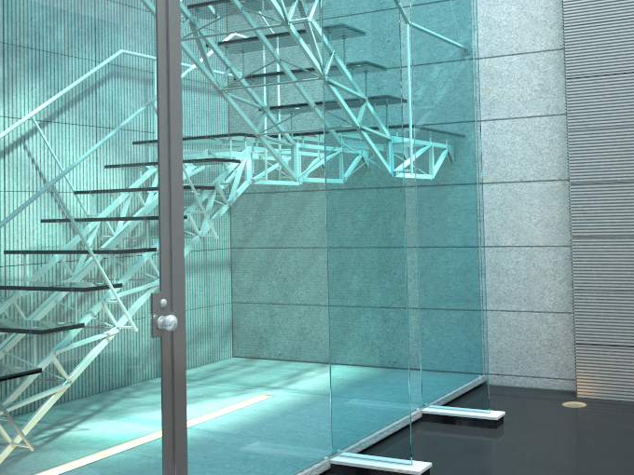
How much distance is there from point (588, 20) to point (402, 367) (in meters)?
2.48

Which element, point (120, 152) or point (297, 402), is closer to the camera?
point (120, 152)

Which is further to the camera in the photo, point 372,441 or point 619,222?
point 619,222

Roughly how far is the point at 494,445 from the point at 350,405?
793 millimetres

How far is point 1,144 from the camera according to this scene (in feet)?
7.29

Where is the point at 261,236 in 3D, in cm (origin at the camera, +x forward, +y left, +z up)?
(321, 21, 1)

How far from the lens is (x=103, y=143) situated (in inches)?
99.5

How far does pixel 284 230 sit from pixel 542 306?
2.32 metres

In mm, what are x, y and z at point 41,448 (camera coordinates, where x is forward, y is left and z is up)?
(2346, 742, -568)

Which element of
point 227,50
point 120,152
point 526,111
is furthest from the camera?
point 526,111

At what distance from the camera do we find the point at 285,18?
3356mm

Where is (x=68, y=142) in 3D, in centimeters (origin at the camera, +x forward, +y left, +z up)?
(241, 71, 27)

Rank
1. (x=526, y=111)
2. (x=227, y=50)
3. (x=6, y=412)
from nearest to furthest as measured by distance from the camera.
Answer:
(x=6, y=412), (x=227, y=50), (x=526, y=111)

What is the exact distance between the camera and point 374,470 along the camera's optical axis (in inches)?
137

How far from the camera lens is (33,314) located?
91.2 inches

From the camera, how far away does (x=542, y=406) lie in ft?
15.1

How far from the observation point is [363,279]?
3.54m

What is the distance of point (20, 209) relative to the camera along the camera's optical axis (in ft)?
7.46

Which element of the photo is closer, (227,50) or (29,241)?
(29,241)

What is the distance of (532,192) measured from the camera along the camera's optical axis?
16.5 ft

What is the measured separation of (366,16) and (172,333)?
5.23ft

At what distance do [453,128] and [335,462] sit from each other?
5.91 feet

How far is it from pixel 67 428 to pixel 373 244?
1.52m
